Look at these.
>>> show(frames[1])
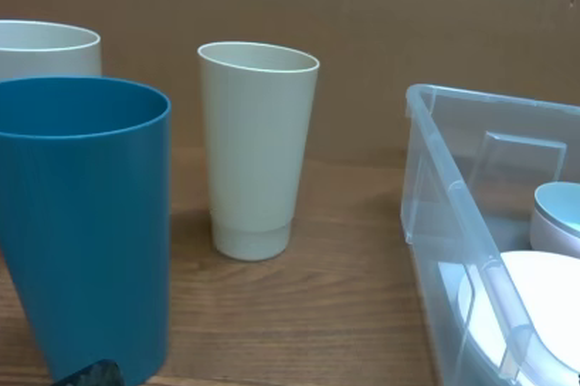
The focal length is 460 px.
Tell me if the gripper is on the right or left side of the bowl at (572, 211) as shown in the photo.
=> left
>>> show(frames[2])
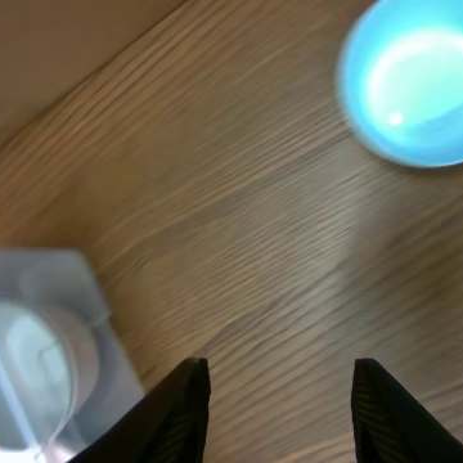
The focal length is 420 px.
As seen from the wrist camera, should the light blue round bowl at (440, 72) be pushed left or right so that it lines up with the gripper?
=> left
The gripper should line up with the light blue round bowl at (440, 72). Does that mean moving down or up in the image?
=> up
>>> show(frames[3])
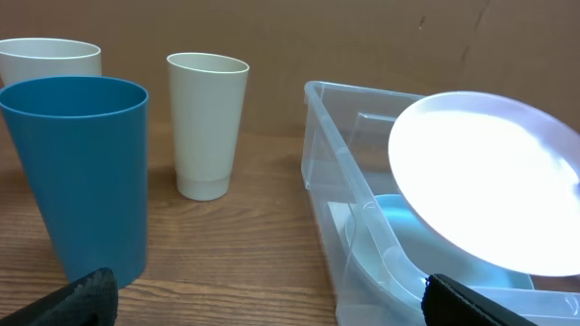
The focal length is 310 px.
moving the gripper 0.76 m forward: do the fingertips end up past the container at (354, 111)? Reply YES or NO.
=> YES
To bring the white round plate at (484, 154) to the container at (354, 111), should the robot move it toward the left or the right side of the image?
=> left
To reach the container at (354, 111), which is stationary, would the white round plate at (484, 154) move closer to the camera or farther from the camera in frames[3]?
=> farther
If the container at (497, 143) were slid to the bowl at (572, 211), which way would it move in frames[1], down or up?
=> down
